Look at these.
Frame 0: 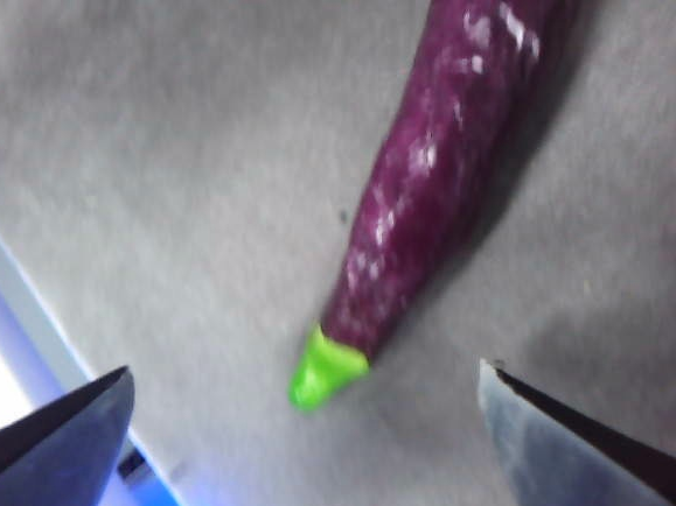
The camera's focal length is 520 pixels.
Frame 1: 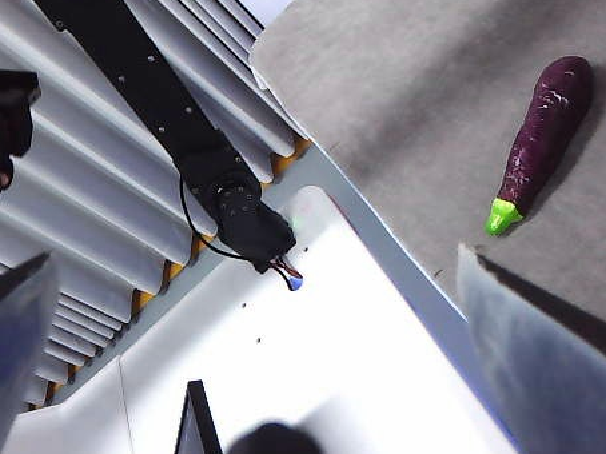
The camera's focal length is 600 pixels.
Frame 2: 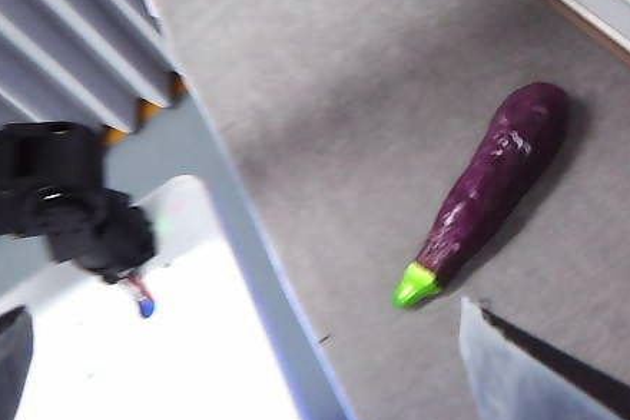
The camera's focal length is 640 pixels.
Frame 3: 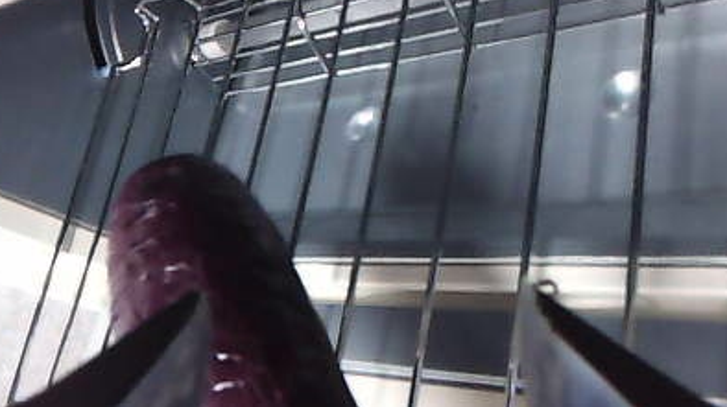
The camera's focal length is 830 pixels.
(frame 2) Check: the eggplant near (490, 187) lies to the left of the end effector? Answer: no
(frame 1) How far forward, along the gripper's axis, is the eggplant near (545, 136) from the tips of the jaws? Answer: The eggplant near (545, 136) is 34.7 cm ahead.
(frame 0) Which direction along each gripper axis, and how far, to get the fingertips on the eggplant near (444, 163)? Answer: To get to the eggplant near (444, 163): 3.7 cm to the right, 4.9 cm up and 3.2 cm forward.
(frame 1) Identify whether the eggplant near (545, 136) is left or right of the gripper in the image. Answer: Easy: right.
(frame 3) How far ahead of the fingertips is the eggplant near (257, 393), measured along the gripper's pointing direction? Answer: 1.5 cm or so.
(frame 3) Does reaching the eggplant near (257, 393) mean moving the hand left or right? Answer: That's left.
